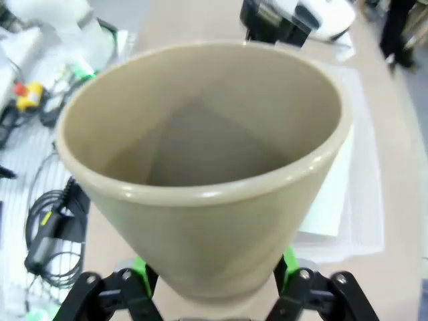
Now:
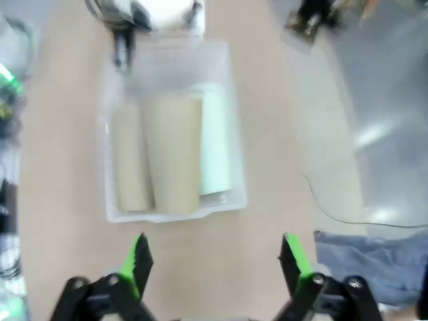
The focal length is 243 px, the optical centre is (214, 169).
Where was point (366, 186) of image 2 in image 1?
out of view
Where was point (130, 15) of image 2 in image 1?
[296, 10]
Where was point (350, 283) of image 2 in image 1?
on the gripper
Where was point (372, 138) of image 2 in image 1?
out of view
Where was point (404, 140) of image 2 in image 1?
out of view
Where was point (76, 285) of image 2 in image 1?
on the gripper
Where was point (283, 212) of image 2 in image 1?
[397, 259]
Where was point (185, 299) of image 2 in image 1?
out of view
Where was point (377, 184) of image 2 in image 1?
out of view
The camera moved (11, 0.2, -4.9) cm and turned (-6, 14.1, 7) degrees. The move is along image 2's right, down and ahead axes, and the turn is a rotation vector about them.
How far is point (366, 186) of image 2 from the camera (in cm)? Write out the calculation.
Match in image 1: out of view, so can't triangulate
Depth by eye ~ 147.3 cm
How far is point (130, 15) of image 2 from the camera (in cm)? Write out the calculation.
Match in image 1: (296, 10)
Lens distortion: too large to triangulate
Depth by eye ~ 23.1 cm
